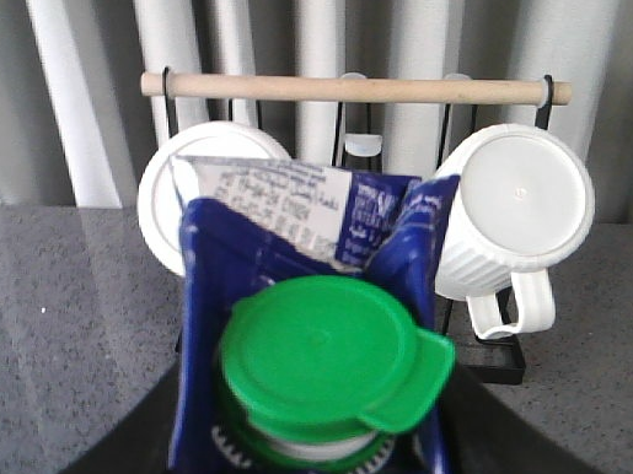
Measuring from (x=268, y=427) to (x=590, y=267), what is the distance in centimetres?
48.6

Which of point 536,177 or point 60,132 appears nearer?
point 536,177

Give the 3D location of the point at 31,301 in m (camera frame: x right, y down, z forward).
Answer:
(-0.219, 0.049, 0.471)

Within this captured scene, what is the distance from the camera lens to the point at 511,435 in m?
0.08

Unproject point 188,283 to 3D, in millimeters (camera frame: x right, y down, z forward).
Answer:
(-19, 7, 88)

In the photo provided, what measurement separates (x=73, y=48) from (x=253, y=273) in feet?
1.47

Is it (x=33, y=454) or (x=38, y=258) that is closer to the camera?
(x=33, y=454)

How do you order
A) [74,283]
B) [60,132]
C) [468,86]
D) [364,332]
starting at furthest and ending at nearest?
[60,132] → [74,283] → [468,86] → [364,332]

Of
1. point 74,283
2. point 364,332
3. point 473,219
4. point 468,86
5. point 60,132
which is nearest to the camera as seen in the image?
point 364,332

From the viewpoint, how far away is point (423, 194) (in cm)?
9.9

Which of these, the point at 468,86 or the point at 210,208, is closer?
the point at 210,208

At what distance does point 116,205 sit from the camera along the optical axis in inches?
22.51

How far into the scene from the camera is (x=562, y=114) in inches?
19.47

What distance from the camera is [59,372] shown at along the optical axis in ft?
1.33

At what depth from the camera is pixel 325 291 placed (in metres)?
0.09

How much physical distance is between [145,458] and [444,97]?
311mm

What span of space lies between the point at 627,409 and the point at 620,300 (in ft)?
0.38

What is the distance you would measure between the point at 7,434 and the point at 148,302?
0.13m

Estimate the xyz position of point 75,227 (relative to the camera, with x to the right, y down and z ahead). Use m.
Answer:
(-0.221, -0.009, 0.561)

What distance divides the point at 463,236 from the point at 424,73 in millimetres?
209

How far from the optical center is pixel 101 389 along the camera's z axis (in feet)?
1.29

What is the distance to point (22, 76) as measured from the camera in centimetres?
52.3

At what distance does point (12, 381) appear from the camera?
40.1cm
